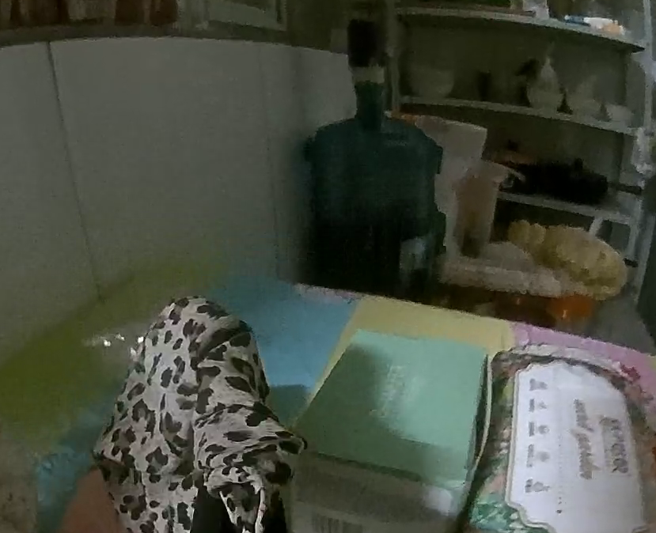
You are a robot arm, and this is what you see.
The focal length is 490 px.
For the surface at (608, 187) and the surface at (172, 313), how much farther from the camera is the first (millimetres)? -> Close to 1608 millimeters.
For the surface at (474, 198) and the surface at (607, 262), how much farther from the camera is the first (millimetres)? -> Close to 268 millimeters.
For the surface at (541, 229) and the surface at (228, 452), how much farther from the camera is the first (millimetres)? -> Close to 1218 millimeters.
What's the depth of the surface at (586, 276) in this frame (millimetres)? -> Roughly 1074 millimeters from the viewpoint.
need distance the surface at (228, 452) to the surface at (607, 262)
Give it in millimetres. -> I get 1193 millimeters.
